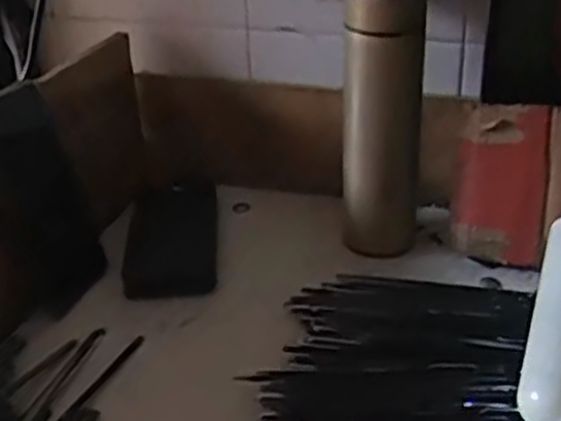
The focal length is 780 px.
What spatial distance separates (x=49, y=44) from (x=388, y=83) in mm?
377

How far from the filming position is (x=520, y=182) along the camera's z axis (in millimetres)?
602

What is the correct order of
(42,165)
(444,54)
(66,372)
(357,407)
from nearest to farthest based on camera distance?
(357,407) < (66,372) < (42,165) < (444,54)

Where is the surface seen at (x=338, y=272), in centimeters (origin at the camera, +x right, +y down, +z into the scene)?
(4.8, 5.1, 64.7)

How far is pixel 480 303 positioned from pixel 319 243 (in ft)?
0.528

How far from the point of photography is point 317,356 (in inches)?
21.23

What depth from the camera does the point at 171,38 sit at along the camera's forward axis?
0.772 meters

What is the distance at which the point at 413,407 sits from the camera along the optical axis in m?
0.487

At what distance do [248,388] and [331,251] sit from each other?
0.182 metres

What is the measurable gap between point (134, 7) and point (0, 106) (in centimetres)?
23.6

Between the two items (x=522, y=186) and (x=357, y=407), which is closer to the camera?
(x=357, y=407)

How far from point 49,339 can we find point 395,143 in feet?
0.989

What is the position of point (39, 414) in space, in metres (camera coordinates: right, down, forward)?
(-0.155, 0.132, 0.519)

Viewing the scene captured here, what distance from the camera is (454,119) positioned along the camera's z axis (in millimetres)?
680

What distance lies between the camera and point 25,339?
1.927 feet

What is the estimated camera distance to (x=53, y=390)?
0.537 m

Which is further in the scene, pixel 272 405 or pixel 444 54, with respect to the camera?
pixel 444 54

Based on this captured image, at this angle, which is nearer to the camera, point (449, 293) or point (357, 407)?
point (357, 407)

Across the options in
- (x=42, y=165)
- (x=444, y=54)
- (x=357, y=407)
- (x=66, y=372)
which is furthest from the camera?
(x=444, y=54)

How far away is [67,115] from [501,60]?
37.5 centimetres

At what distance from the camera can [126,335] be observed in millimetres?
594

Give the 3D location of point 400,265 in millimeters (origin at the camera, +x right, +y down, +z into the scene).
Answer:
(102, 46, 657)

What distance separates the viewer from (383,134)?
620 mm
